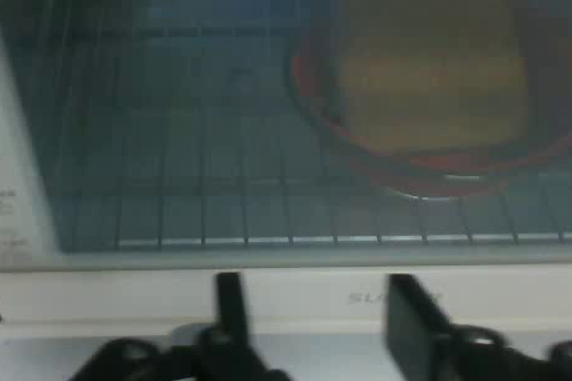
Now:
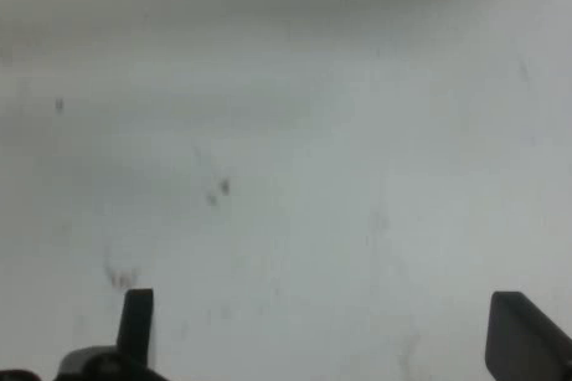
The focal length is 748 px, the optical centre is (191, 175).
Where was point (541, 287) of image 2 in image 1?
out of view
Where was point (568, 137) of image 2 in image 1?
out of view
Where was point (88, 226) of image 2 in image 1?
out of view
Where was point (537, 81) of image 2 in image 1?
out of view
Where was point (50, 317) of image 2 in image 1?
out of view
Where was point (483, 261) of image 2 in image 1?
out of view
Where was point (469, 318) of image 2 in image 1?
out of view
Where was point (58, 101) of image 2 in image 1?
out of view
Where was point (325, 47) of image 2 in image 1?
out of view
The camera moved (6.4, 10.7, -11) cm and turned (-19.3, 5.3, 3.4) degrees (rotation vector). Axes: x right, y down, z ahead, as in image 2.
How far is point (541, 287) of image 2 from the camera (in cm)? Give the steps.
In image 1: out of view, so can't triangulate
Depth ≈ 44.0 cm
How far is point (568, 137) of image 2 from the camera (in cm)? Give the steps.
In image 1: out of view, so can't triangulate
Depth ≈ 47.6 cm
